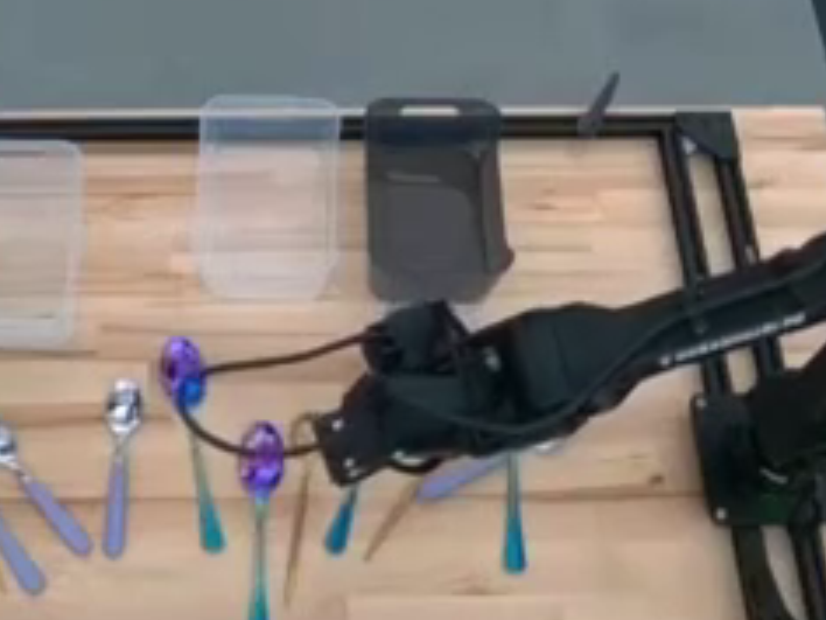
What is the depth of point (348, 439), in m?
0.83
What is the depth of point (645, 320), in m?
0.69
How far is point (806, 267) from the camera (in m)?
0.66
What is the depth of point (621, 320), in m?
0.69
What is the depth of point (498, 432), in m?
0.71
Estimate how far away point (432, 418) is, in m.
0.73
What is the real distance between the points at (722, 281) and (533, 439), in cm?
14.9
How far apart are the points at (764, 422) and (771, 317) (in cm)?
29.9
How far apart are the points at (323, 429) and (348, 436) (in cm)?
1.9
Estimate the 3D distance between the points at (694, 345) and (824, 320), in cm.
7.8
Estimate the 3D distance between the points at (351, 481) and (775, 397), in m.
0.36
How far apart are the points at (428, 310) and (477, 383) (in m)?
0.13
